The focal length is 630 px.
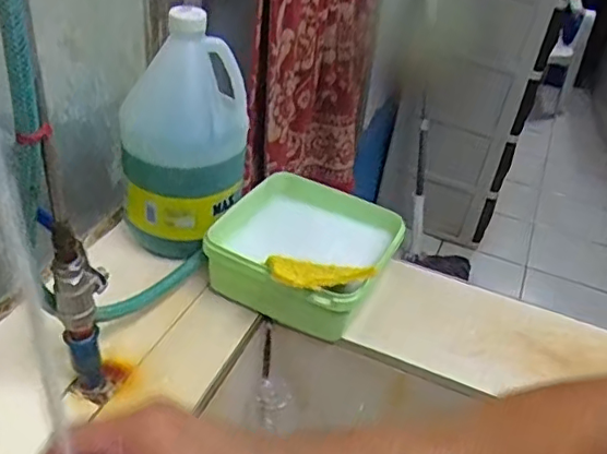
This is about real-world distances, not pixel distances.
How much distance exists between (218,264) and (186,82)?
20.8cm

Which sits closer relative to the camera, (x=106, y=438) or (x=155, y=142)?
(x=106, y=438)

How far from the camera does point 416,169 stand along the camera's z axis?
105.62 inches

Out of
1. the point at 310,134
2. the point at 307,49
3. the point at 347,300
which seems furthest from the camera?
the point at 310,134

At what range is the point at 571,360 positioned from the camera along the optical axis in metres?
0.772

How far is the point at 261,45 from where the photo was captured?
3.562 ft

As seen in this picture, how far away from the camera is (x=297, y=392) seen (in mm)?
805

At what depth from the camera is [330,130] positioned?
1.590 m

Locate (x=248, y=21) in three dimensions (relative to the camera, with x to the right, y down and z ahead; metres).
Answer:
(-0.089, -0.334, 1.017)

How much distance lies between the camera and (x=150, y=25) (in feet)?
2.638

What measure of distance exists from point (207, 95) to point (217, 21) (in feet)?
0.739

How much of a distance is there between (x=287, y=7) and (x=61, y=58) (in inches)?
21.13

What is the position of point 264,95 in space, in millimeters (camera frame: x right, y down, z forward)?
(-72, -245, 1166)

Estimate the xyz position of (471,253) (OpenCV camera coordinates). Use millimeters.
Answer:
(743, 119, 2777)

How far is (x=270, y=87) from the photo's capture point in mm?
1168

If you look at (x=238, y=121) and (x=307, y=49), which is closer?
(x=238, y=121)

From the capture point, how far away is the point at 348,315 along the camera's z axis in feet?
2.261

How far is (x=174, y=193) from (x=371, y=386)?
1.093ft

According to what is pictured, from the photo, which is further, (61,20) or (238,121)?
(238,121)

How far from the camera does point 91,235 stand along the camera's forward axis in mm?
816

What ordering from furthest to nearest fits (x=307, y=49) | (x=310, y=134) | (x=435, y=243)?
1. (x=435, y=243)
2. (x=310, y=134)
3. (x=307, y=49)

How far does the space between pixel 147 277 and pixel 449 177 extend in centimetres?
218.0

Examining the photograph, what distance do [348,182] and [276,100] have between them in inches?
21.19
